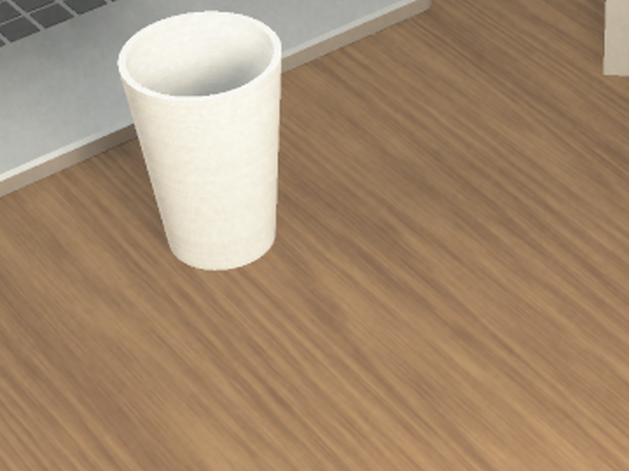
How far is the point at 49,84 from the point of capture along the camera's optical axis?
3.050 feet

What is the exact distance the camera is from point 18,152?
888 millimetres

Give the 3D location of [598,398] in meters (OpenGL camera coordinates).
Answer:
(0.109, -0.063, -0.754)

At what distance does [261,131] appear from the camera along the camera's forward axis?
0.792 meters

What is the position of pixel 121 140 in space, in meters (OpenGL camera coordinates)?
(-0.088, 0.043, -0.904)

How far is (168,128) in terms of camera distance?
0.780 m

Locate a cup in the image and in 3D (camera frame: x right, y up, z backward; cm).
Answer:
(208, 136), at (-4.2, 3.9, -78.0)

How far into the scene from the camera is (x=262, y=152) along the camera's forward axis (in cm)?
80.0

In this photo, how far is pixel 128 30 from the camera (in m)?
0.963

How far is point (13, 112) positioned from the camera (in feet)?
2.996

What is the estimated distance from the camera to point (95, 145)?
0.897 m
